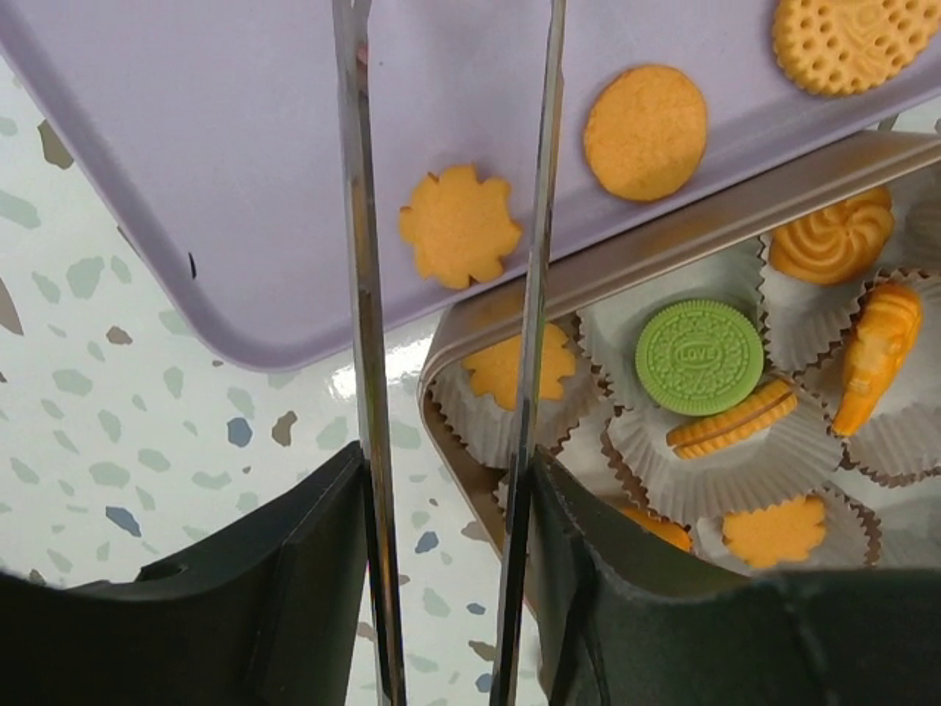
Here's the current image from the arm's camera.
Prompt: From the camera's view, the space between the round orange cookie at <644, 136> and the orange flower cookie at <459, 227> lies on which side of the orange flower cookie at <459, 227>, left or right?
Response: right

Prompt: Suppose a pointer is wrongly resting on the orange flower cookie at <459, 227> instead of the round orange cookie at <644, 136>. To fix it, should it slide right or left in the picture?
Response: right

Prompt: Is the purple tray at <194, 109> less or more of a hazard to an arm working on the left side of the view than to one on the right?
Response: more

